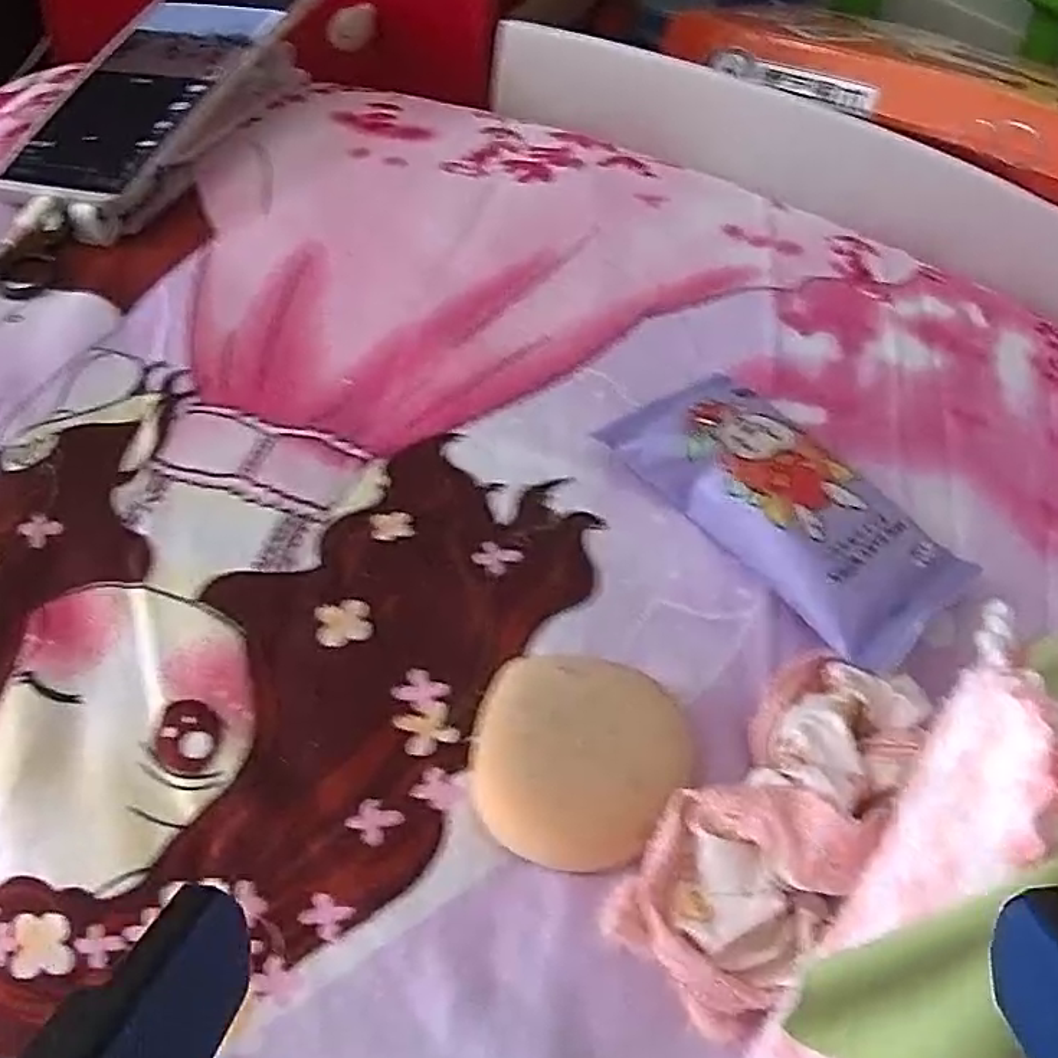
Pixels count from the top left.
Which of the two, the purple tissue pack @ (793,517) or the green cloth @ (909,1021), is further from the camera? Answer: The purple tissue pack.
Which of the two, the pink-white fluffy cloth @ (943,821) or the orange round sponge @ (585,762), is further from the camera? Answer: The orange round sponge.
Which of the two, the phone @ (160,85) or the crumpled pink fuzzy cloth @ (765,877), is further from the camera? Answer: The phone.
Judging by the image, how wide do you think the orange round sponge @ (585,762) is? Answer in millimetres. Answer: 45 mm.
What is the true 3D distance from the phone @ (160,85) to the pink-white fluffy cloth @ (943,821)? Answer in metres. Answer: 0.365 m.
